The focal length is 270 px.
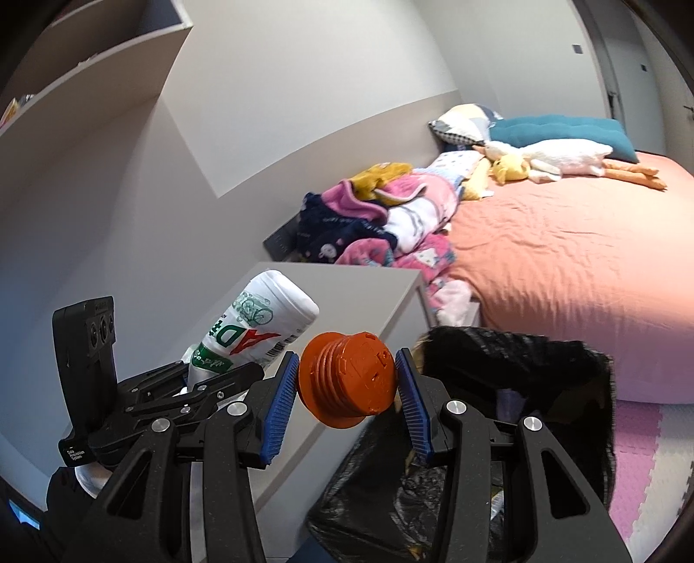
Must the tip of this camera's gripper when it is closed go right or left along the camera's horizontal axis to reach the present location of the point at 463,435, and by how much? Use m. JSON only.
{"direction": "right", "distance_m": 0.031}

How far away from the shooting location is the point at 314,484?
0.276 m

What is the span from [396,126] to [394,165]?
0.448 m

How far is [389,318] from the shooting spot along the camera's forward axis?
13.83 inches

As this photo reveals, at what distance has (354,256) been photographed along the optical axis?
1.910 ft

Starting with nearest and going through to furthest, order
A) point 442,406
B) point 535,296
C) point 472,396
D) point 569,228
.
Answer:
point 442,406 → point 472,396 → point 535,296 → point 569,228

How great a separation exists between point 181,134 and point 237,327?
0.642 metres

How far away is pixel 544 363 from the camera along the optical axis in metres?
0.298

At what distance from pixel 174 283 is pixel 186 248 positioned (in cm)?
9.3

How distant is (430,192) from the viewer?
0.846m

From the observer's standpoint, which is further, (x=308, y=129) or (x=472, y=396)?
(x=308, y=129)

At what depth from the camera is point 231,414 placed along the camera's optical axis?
7.1cm

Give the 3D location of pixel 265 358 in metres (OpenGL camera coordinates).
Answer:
(-0.059, -0.048, -0.182)

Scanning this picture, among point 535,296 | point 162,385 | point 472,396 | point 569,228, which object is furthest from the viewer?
point 569,228

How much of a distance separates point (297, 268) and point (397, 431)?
38.9 centimetres

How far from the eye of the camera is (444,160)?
1335 mm

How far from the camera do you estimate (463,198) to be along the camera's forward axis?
3.576 ft

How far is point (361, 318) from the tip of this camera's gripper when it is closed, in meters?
0.244

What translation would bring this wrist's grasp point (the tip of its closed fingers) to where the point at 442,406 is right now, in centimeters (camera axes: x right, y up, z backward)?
(2.9, 0.0, 5.4)

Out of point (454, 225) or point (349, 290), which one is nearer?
point (349, 290)

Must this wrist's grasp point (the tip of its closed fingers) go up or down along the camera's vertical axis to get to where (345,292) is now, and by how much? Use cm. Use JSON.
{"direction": "up", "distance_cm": 3.5}

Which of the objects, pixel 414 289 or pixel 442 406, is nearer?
pixel 442 406

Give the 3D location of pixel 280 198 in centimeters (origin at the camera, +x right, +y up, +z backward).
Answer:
(-20.5, 28.5, -75.4)

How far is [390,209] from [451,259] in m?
0.235

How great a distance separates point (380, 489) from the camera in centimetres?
36.2

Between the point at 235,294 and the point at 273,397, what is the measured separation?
607mm

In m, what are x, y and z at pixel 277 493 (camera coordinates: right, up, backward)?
(-0.079, -0.228, -0.230)
